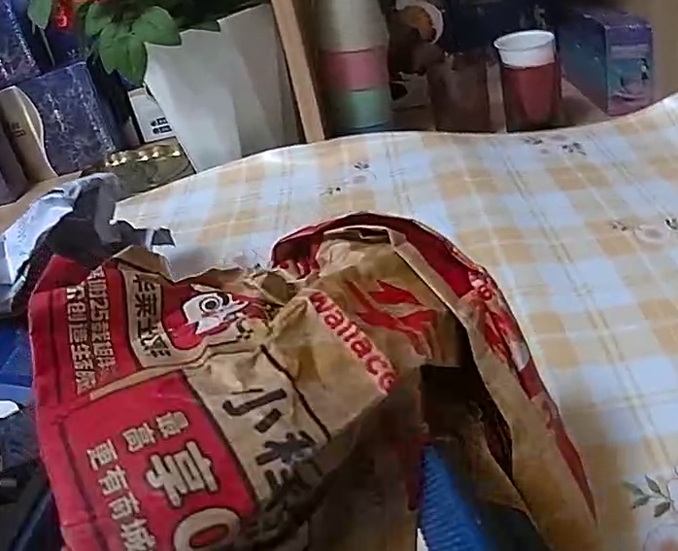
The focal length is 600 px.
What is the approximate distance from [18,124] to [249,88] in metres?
0.430

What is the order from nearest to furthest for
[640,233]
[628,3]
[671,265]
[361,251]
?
[361,251], [671,265], [640,233], [628,3]

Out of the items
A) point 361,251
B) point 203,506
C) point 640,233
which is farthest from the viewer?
point 640,233

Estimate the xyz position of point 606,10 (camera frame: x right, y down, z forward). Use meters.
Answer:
(0.352, -0.337, 0.660)

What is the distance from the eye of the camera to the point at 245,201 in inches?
21.86

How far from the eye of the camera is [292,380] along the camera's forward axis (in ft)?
0.319

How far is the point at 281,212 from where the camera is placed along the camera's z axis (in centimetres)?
52.5

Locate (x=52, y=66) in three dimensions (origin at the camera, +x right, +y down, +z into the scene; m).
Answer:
(-0.406, -0.312, 0.763)

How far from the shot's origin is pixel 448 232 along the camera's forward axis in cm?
44.4

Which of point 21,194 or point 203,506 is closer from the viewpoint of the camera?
point 203,506

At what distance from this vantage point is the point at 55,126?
0.792 m

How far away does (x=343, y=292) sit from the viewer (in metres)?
0.127

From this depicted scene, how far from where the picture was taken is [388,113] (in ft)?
2.060

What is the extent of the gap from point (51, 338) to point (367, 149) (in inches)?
20.34

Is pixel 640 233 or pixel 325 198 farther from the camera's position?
pixel 325 198

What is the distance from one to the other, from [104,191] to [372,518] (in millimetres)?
298

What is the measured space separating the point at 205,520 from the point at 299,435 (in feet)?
0.065

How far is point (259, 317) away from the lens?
11.1 cm

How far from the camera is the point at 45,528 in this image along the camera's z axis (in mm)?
80

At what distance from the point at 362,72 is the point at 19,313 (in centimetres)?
41.0

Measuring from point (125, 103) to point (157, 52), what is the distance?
1.051 feet

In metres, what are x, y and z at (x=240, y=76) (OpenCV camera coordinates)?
(-0.095, -0.203, 0.579)

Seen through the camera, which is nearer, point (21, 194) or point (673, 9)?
point (673, 9)
